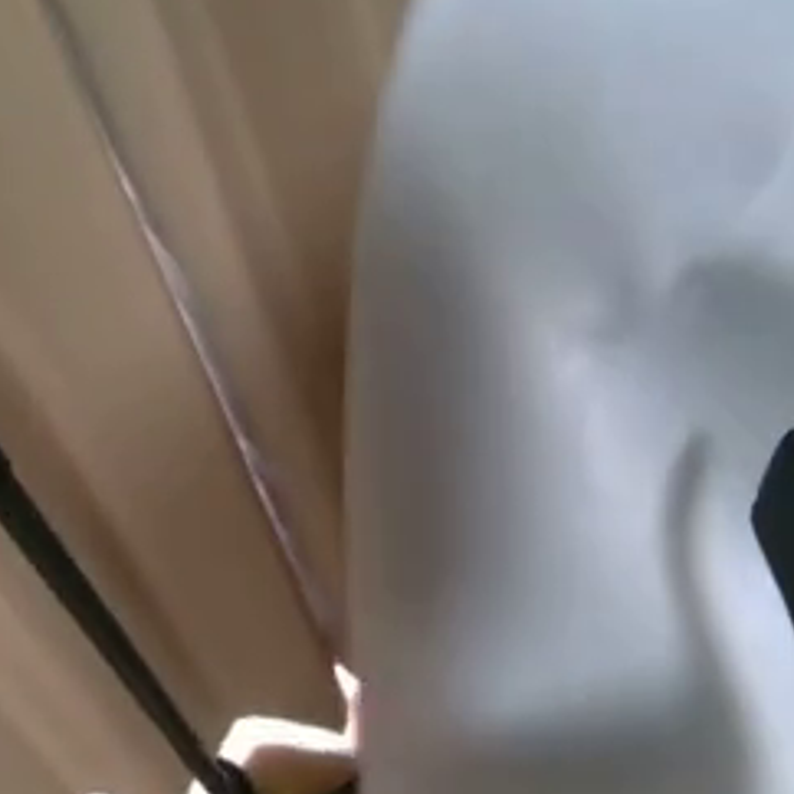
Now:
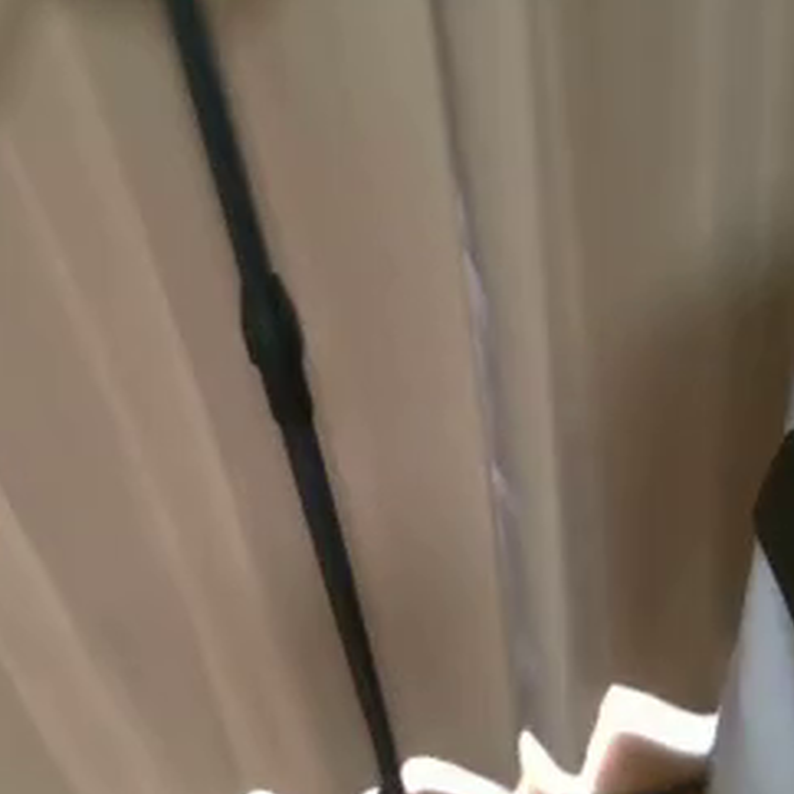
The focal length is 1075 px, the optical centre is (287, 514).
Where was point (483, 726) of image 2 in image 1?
[293, 675]
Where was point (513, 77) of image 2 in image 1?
[141, 36]
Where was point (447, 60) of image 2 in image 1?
[62, 31]
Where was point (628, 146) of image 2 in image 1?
[288, 84]
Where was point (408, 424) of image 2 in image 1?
[136, 418]
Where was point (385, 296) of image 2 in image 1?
[71, 295]
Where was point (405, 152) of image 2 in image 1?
[44, 140]
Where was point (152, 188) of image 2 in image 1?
out of view
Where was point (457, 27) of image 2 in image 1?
out of view
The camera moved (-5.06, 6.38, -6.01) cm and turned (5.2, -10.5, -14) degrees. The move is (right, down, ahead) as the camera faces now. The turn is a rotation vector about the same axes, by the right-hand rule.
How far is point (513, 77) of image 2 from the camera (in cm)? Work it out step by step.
In image 1: (141, 36)
Lens distortion: small
Without the rotation = (141, 36) rotated by (-5.2, 10.5, 14) degrees = (443, 151)
Parallax in y = 151 - 77 = 74 px
Pixels from centre = 151 - 514 = -363 px
Depth = (focal length * move down - pixels from centre * move ahead) / parallax = (1075 * 6.38 - (-363) * (-6.01)) / 74 = (6858.5 - 2181.63) / 74 = 4676.87 / 74 = 63.2 cm
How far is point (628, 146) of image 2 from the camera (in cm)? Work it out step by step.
In image 1: (288, 84)
Lens distortion: small
Without the rotation = (288, 84) rotated by (-5.2, 10.5, 14) degrees = (575, 220)
Parallax in y = 220 - 146 = 74 px
Pixels from centre = 220 - 514 = -294 px
Depth = (focal length * move down - pixels from centre * move ahead) / parallax = (1075 * 6.38 - (-294) * (-6.01)) / 74 = (6858.5 - 1766.94) / 74 = 5091.56 / 74 = 68.8 cm
